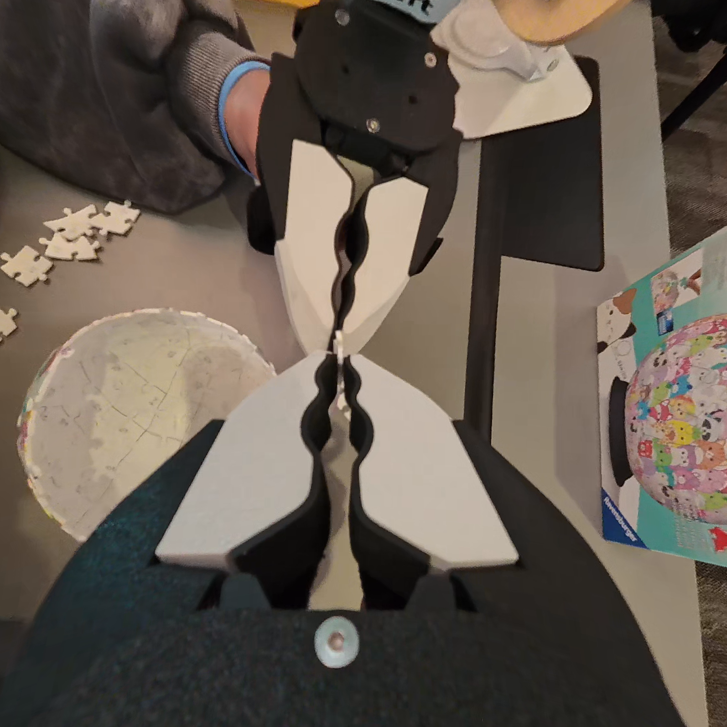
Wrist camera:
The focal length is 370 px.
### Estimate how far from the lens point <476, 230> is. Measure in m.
It's about 0.346 m away.

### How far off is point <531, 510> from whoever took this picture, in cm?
It's 7.2 cm away.

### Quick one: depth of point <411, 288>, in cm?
Roughly 32.1 cm.

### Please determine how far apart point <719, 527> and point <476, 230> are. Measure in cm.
Looks like 26.7 cm.

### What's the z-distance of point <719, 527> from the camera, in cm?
About 20.2 cm from the camera.

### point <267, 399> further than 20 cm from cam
No.

